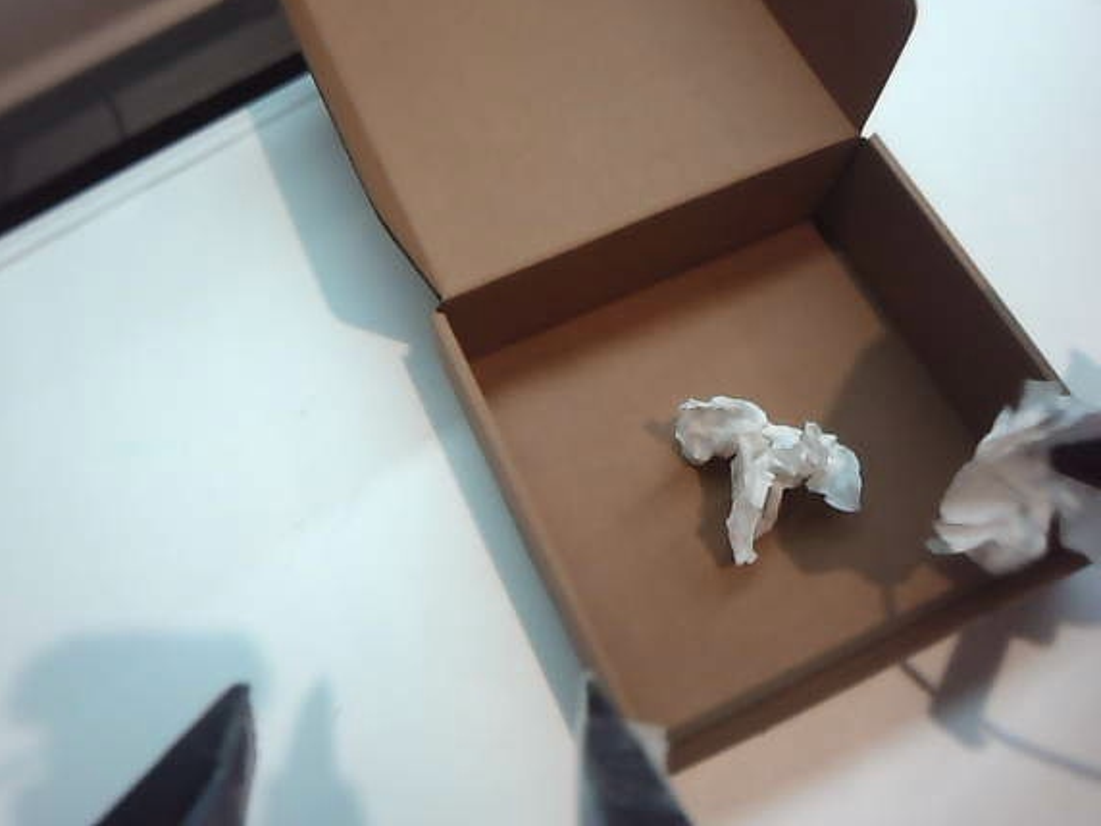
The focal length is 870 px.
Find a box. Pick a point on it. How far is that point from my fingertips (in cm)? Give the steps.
Where the fingertips would meet: at (415, 716), depth ~ 9.5 cm
Box: at (597, 104), depth ~ 37.7 cm
Forward = object depth - fingertip depth = 37.7 - 9.5 = 28.2 cm
Right of the fingertips ~ 5.1 cm
Down from the fingertips ~ -15.1 cm
Total distance = sqrt(forward**2 + right**2 + down**2) = sqrt(28.2**2 + 5.1**2 + (-15.1)**2) = 32.4 cm
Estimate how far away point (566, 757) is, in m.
0.339
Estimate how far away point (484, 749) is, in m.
0.340
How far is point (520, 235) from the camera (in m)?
0.353
